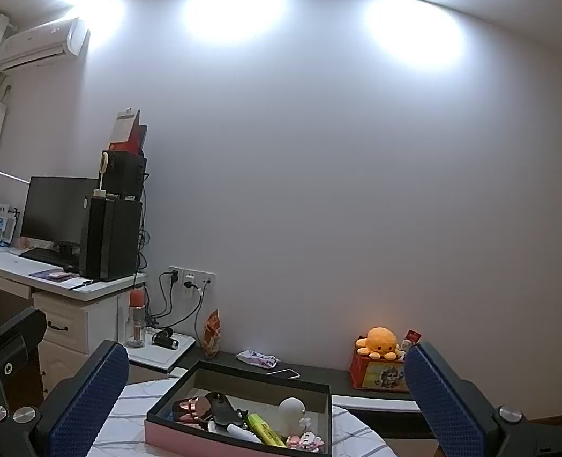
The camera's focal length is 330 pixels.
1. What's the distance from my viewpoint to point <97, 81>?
5.4 feet
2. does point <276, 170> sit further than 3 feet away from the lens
Yes
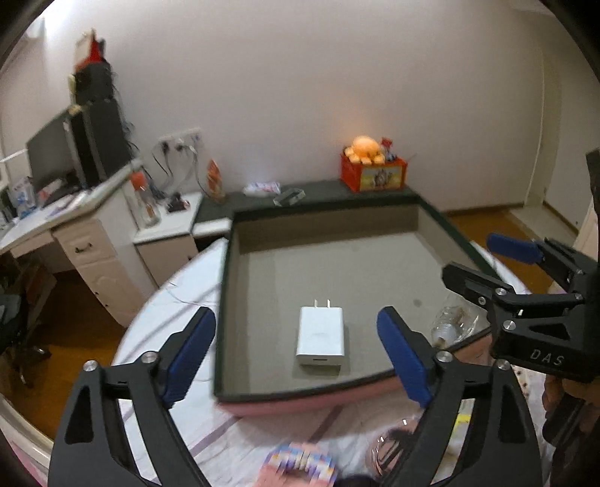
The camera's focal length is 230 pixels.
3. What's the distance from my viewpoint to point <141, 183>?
2.7 feet
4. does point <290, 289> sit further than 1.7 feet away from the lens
No
